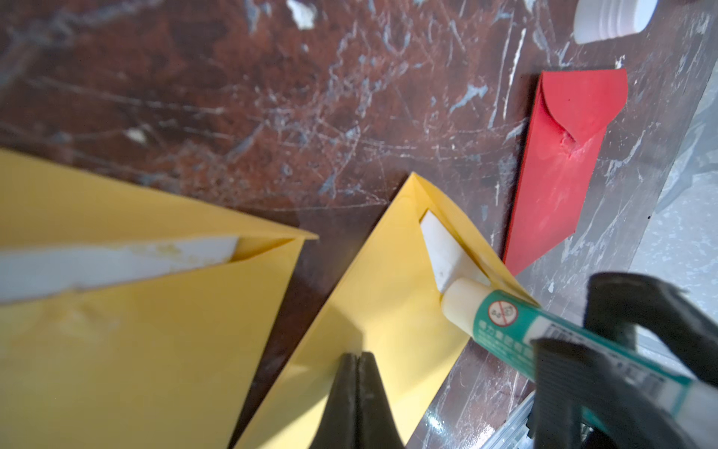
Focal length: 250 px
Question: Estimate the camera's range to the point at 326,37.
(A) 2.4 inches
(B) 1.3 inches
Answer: A

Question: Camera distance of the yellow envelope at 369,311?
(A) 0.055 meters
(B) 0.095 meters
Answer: B

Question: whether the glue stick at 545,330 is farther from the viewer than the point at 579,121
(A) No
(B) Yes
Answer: A

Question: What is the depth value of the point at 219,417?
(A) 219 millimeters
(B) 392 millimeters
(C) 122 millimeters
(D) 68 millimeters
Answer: D

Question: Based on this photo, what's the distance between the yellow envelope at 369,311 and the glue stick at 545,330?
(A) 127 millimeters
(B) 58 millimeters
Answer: B

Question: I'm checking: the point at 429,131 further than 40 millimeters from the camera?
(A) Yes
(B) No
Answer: A

